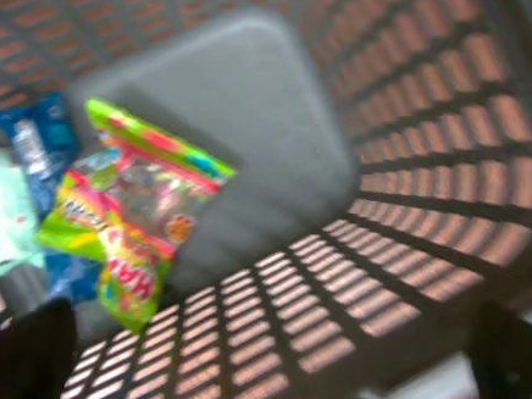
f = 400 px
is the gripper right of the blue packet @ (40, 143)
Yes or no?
yes
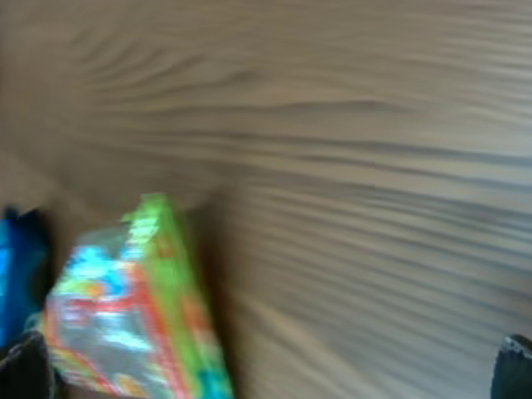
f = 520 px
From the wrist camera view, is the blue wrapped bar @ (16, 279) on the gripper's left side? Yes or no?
yes
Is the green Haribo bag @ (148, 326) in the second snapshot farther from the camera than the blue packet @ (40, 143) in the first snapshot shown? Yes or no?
no
